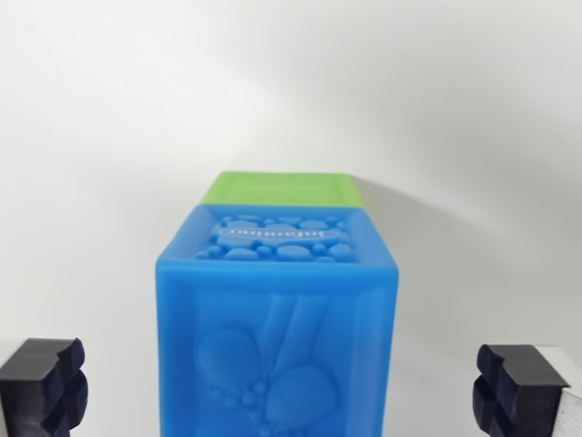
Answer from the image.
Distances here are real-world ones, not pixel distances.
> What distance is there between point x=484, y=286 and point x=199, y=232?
Approx. 14.3cm
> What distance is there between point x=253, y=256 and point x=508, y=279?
Approx. 14.7cm
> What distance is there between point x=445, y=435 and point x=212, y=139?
Approx. 17.9cm
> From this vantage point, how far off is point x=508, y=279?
Approx. 21.7cm
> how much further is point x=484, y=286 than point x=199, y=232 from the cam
Approx. 8.8cm
